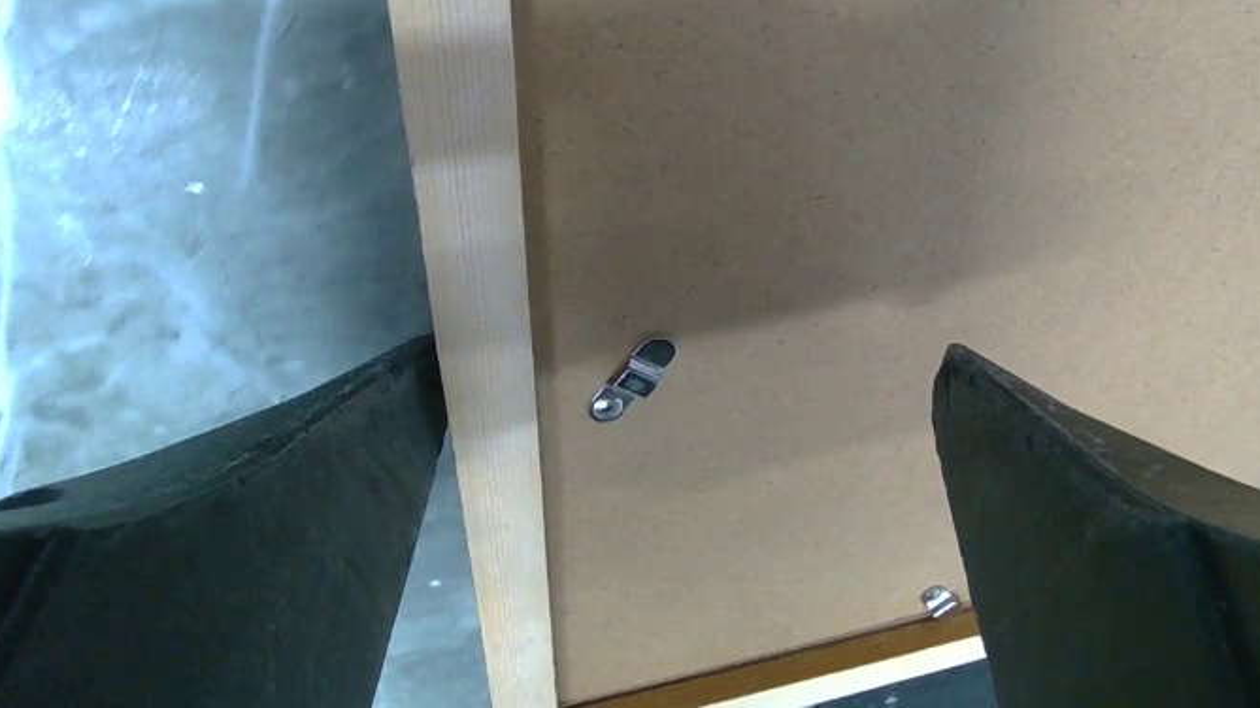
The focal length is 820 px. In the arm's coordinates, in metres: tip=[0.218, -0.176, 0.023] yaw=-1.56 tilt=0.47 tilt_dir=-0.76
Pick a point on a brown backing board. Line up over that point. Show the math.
Brown backing board: pixel (1036, 84)
Where the gripper would land: (679, 328)
Gap right in the picture: about 0.069 m
Gap up in the picture: about 0.041 m
Picture right, in the arm's axes = (cos(yaw), sin(yaw)) = (cos(-1.56), sin(-1.56)) = (0.011, -1.000)
Picture up, in the arm's axes = (-sin(yaw), cos(yaw)) = (1.000, 0.011)
Move = gap right * picture right + gap up * picture up = 0.069 * (0.011, -1.000) + 0.041 * (1.000, 0.011) = (0.042, -0.069) m
Goal = tip + move = (0.218, -0.176) + (0.042, -0.069) = (0.260, -0.245) m
Length of the move = sqrt(0.042^2 + (-0.069)^2) = 0.081 m
Lined up before the move (within 0.02 m)? 0.081 >= 0.02, so no
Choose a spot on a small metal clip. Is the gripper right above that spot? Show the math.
Small metal clip: pixel (636, 378)
Where the gripper would land: (679, 328)
Gap right in the picture: about -0.009 m
Gap up in the picture: about -0.011 m
Picture right, in the arm's axes = (cos(yaw), sin(yaw)) = (cos(-1.56), sin(-1.56)) = (0.011, -1.000)
Picture up, in the arm's axes = (-sin(yaw), cos(yaw)) = (1.000, 0.011)
Move = gap right * picture right + gap up * picture up = -0.009 * (0.011, -1.000) + (-0.011) * (1.000, 0.011) = (-0.011, 0.009) m
Goal = tip + move = (0.218, -0.176) + (-0.011, 0.009) = (0.207, -0.167) m
Length of the move = sqrt((-0.011)^2 + 0.009^2) = 0.014 m
Lined up (within 0.02 m)? 0.014 < 0.02, so yes
